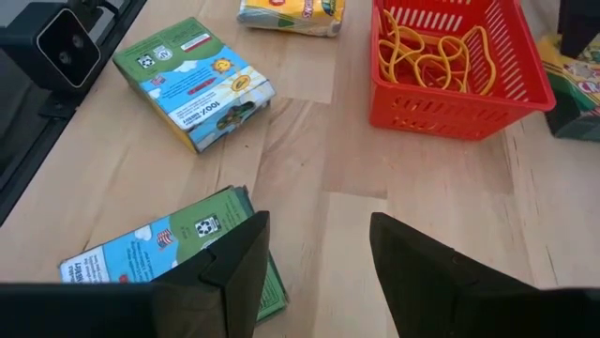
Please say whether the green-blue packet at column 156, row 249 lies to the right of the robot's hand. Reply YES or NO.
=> NO.
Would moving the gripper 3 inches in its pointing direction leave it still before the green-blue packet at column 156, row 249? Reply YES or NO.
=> NO.
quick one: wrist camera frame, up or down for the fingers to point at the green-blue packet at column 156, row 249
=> down
